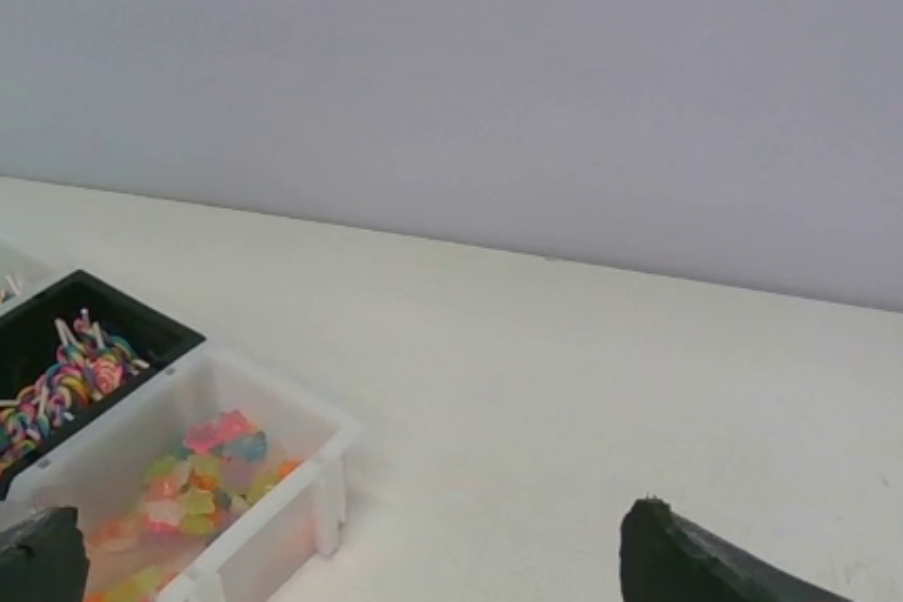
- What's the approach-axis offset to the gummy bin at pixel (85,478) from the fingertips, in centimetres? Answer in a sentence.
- The gripper's remaining advance to be level with the gummy bin at pixel (85,478) is 20.3 cm.
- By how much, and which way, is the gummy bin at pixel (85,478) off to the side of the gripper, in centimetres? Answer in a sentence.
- The lateral offset of the gummy bin at pixel (85,478) from the gripper fingertips is 14.5 cm left.
